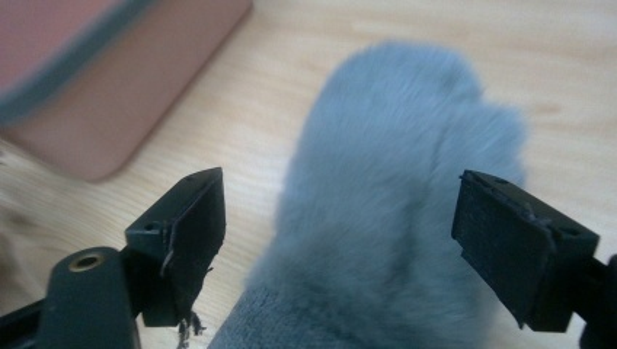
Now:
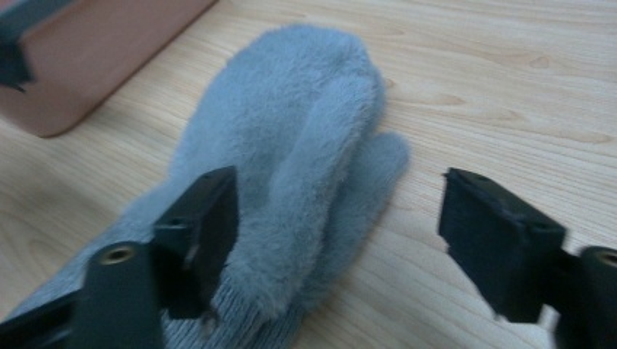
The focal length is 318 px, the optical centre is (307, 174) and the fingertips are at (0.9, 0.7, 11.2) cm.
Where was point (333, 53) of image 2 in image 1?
[441, 74]
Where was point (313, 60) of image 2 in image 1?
[423, 85]
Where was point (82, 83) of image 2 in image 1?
[127, 119]
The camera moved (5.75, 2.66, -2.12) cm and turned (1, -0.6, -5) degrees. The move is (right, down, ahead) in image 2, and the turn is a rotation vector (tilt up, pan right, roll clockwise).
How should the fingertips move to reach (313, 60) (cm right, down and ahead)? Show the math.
Same point in image 1: (423, 85)
Lens distortion: small
Corrected for the turn = (423, 85) rotated by (-1, 0.6, 5) degrees = (433, 101)
Disparity in x = 433 - 313 = 120 px
Pixels from centre = 433 - 307 = 126 px
Depth = (focal length * move right - pixels from centre * move ahead) / disparity = (318 * 5.75 - 126 * (-2.12)) / 120 = (1828.5 - (-267.12)) / 120 = 2095.62 / 120 = 17.5 cm
Right of the camera = (x - centre x) * depth / focal length = (313 - 307) * 17.5 / 318 = 0.3 cm
Down from the camera = (y - centre y) * depth / focal length = (60 - 174) * 17.5 / 318 = -6.3 cm
Offset = (right, down, depth) - fingertips = (0.3, -6.3, 17.5) - (0.9, 0.7, 11.2) = (-0.6, -7.0, 6.3) cm
Between the fingers? no
